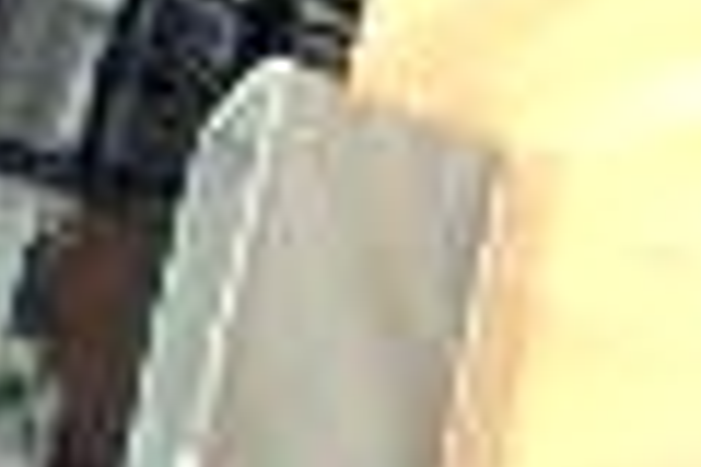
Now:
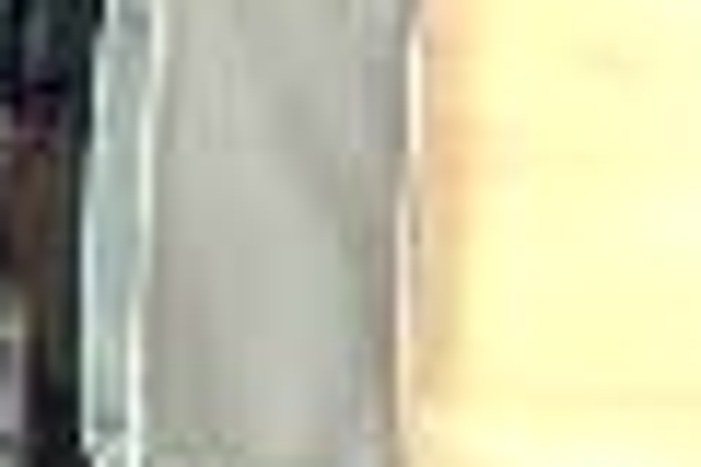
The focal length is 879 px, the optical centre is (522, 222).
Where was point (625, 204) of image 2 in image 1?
[674, 399]
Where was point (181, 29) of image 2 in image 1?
[276, 171]
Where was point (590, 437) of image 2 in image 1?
out of view
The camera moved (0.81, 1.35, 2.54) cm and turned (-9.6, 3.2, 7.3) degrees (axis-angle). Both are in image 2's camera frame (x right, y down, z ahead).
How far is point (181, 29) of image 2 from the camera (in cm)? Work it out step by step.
Match in image 1: (276, 171)
Lens distortion: too large to triangulate
Estimated depth ≈ 44.2 cm
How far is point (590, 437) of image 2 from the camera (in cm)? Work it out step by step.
Match in image 1: out of view, so can't triangulate
Estimated depth ≈ 37.6 cm
